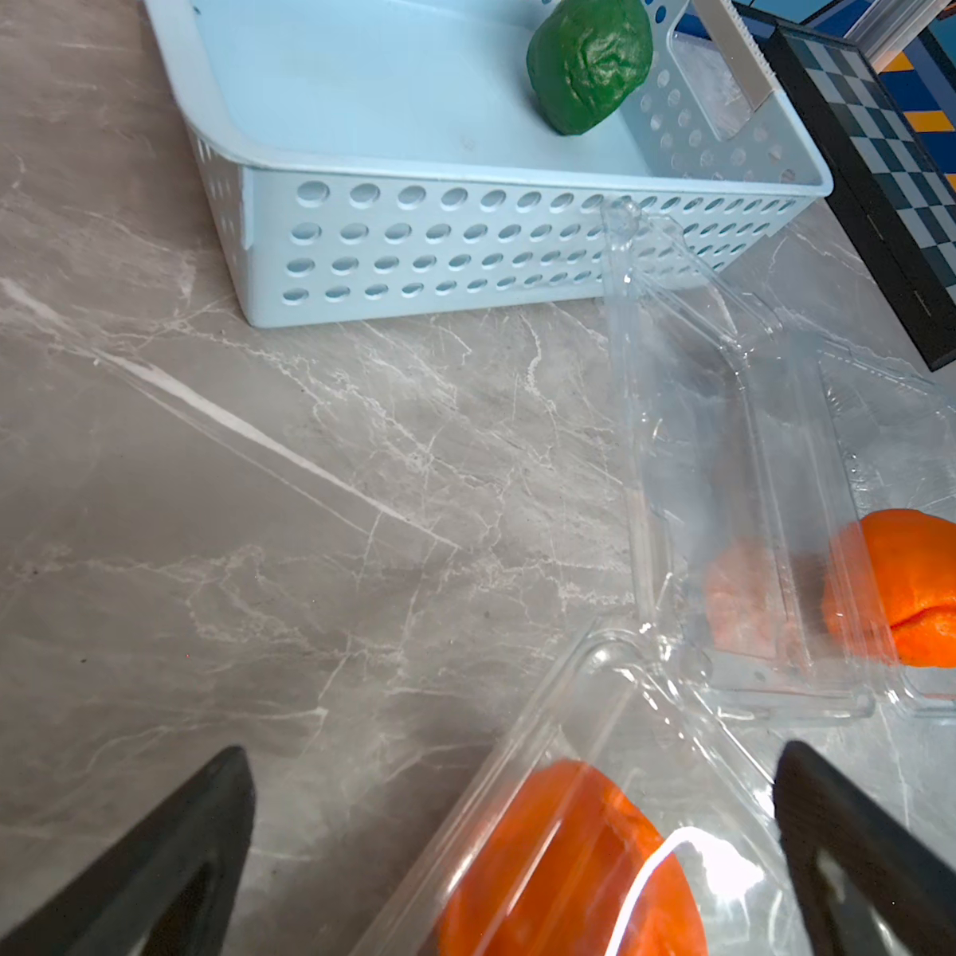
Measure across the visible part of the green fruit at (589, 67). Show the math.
True size ≈ 6.8 cm
Edge pixels: (527, 67), (650, 67)
Size in pixels = 650 - 527 = 123 px
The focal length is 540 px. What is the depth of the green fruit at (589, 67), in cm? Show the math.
Distance = focal length · true size / size in pixels = 540 · 6.8 / 123 = 29.9 cm
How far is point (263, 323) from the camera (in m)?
0.19
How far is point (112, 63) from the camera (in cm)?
21.1
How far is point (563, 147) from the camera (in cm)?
32.4
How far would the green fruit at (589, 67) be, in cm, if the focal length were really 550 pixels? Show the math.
Distance = focal length · true size / size in pixels = 550 · 6.8 / 123 = 30.4 cm
